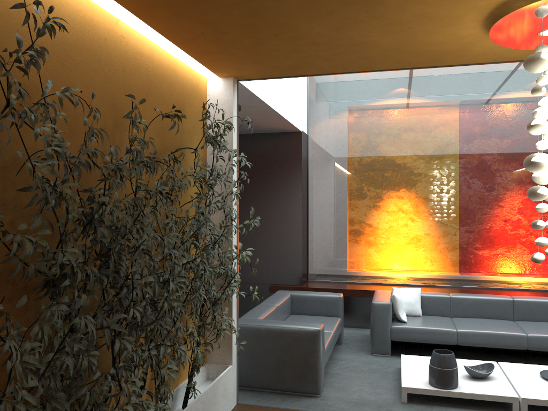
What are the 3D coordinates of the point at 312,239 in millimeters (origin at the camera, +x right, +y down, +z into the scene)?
(638, 559, 7802)

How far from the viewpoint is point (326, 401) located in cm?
445

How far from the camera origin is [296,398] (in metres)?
4.51

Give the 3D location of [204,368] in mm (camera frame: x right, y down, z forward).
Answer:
(-622, 1457, 4229)

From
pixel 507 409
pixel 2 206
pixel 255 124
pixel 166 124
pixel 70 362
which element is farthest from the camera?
pixel 255 124

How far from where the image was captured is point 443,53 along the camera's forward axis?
3.63 meters

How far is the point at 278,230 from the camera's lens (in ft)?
24.5

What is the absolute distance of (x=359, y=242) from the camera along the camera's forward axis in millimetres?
7612

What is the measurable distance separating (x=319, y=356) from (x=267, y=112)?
9.78ft

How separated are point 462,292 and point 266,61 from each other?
15.4 ft

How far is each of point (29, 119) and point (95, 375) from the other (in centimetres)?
110

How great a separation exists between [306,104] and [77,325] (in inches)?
239

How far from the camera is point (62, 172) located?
8.08 ft

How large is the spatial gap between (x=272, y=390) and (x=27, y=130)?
11.4 feet

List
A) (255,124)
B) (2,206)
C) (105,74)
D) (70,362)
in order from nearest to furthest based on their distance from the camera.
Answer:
1. (70,362)
2. (2,206)
3. (105,74)
4. (255,124)

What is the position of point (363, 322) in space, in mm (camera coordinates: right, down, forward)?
(1347, 1757, 7129)

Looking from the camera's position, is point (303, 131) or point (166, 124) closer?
point (166, 124)

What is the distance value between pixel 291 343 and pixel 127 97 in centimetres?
278

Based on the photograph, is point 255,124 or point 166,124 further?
point 255,124

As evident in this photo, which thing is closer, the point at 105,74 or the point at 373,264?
the point at 105,74

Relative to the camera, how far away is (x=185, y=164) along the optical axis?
12.8 ft

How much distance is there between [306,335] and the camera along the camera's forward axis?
15.0ft

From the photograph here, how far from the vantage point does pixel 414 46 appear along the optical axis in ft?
11.4
